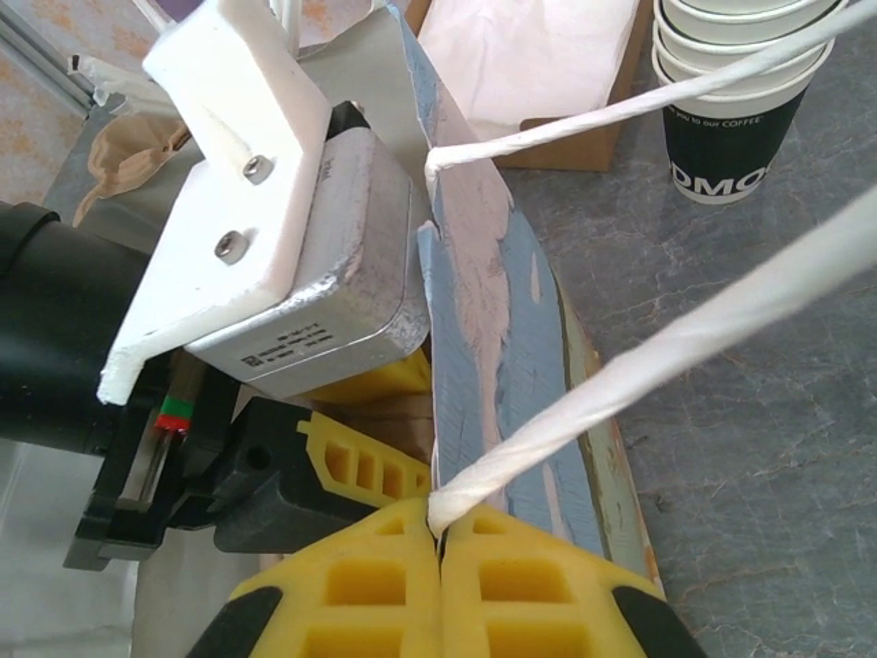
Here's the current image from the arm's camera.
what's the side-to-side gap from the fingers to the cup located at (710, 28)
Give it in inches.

4.9 inches right.

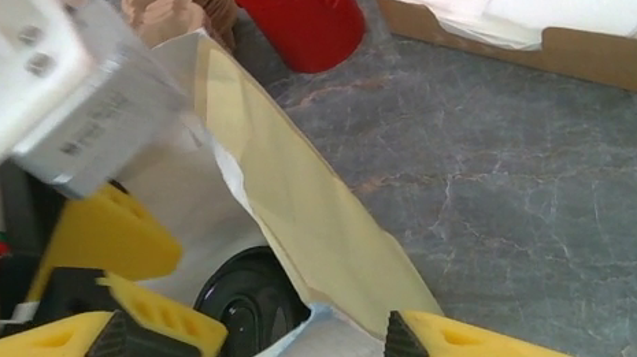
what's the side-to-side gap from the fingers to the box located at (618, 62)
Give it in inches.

9.4 inches right.

